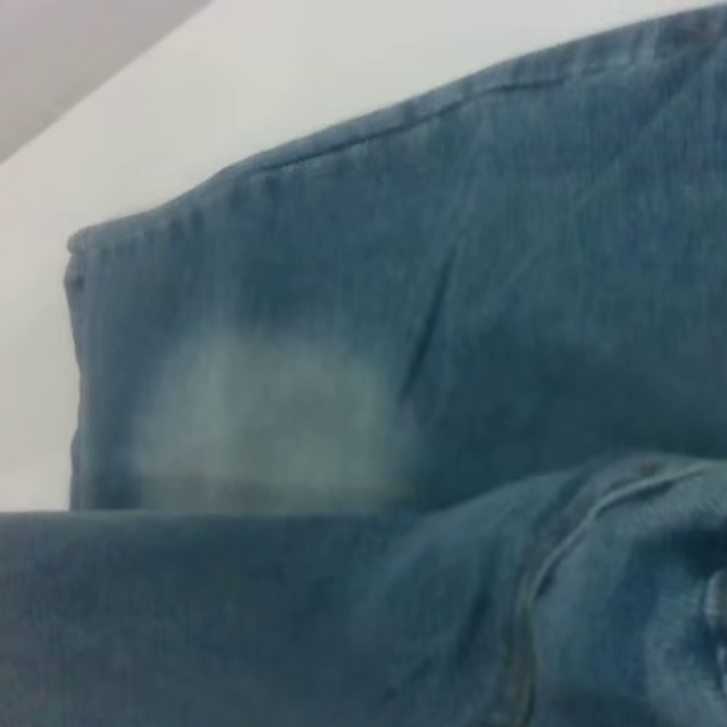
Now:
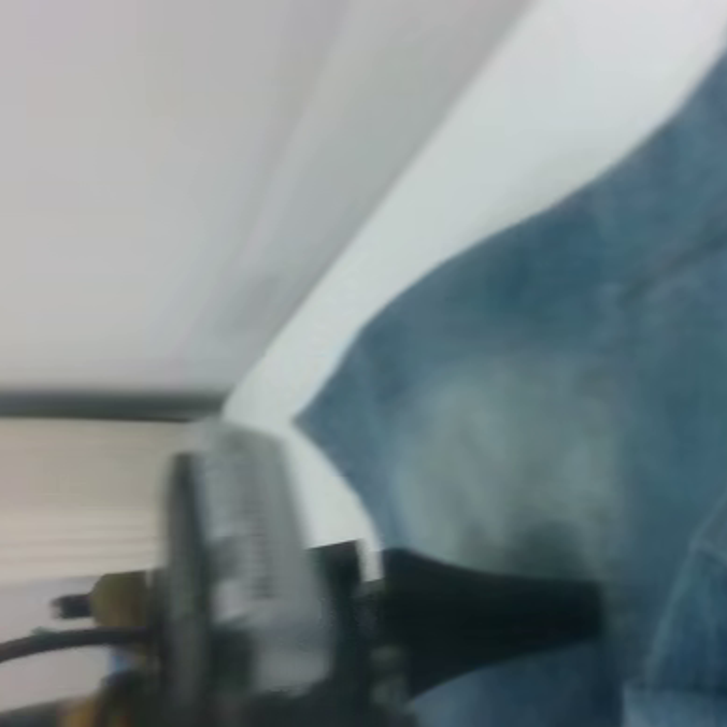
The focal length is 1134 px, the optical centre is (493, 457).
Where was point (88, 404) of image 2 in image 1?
out of view
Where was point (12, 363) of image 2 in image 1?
out of view
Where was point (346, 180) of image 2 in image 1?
[55, 81]
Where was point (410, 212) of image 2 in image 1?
[139, 119]
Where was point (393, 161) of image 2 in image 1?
[112, 72]
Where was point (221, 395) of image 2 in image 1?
out of view
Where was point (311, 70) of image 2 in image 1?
out of view
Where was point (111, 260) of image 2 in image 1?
out of view
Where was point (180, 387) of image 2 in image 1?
out of view
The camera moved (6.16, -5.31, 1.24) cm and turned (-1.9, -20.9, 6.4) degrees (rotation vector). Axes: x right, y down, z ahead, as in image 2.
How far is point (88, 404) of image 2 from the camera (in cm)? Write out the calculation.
In image 1: out of view, so can't triangulate
Depth ≈ 106.6 cm
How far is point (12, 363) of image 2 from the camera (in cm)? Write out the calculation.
In image 1: out of view, so can't triangulate
Depth ≈ 92.7 cm
